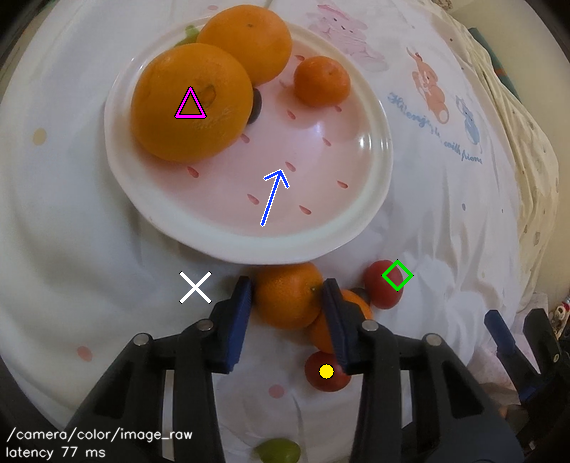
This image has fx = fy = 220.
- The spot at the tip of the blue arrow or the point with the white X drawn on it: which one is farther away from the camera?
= spot at the tip of the blue arrow
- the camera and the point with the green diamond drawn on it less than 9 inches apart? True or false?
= true
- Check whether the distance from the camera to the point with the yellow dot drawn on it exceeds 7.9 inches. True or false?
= false
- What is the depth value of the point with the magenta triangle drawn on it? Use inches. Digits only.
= 2.8
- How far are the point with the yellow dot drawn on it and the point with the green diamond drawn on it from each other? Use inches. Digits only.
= 3.5
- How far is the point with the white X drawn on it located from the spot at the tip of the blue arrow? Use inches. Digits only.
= 3.5
